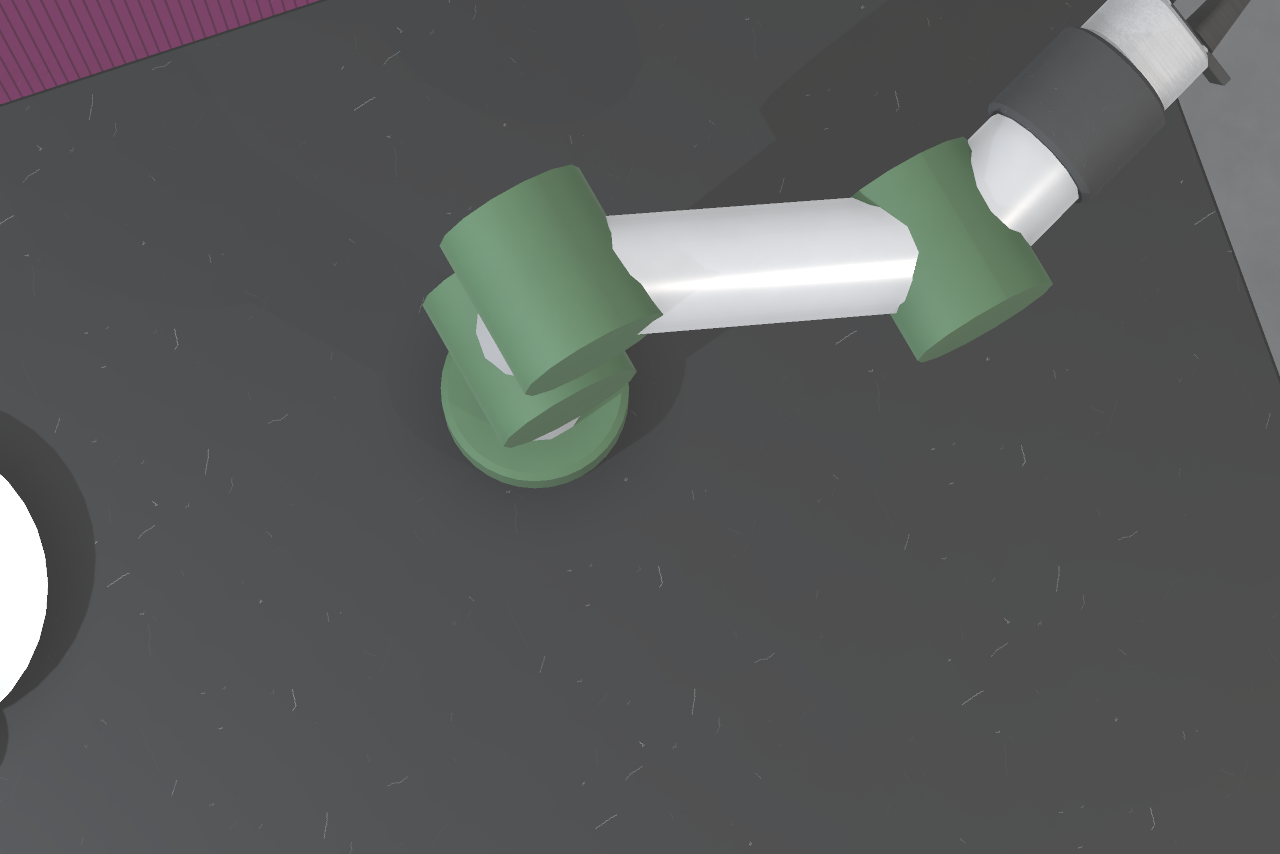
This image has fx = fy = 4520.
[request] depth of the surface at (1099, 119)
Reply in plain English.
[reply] Measured from the camera, the surface at (1099, 119) is 233 centimetres away.
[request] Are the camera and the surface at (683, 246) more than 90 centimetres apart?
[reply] Yes
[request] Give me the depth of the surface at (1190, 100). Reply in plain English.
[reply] Seen from the camera, the surface at (1190, 100) lies at a depth of 350 centimetres.
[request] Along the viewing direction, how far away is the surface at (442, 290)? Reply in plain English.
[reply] The surface at (442, 290) lies at roughly 239 centimetres from the camera.
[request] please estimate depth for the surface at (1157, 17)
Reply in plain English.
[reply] The distance between the camera and the surface at (1157, 17) comes out to 235 centimetres.
